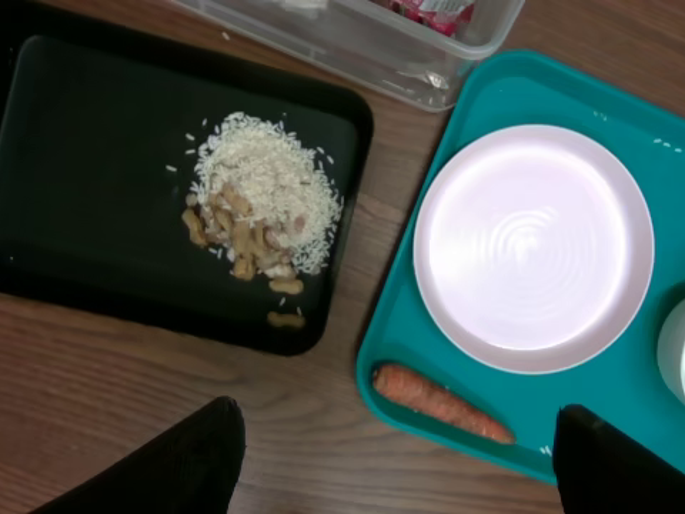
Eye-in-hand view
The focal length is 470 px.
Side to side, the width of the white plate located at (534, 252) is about 18 cm.
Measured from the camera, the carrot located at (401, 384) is 34 cm away.
